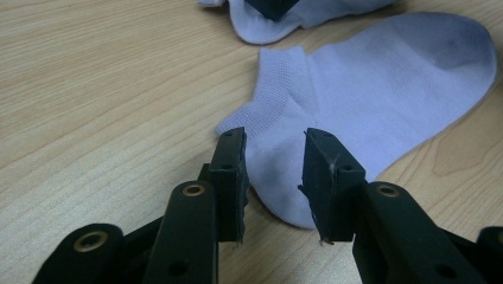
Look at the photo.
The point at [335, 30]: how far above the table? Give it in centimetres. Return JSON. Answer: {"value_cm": 0.0}
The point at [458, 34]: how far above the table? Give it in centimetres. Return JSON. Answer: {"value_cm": 1.5}
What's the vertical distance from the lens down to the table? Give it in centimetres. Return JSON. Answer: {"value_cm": 11.4}
